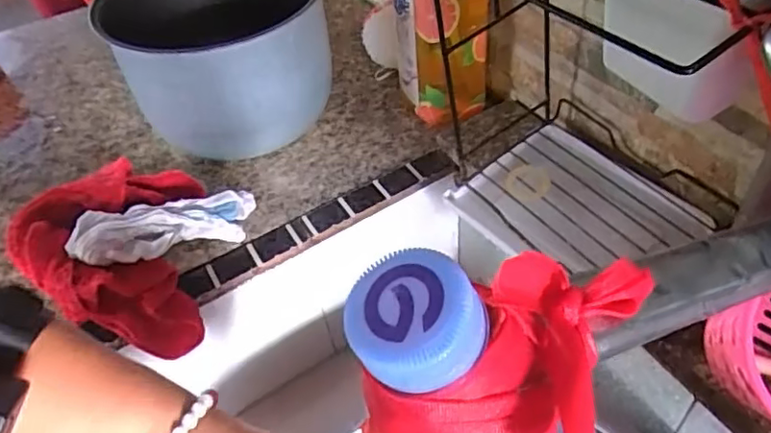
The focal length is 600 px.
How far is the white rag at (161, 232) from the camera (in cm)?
56.5
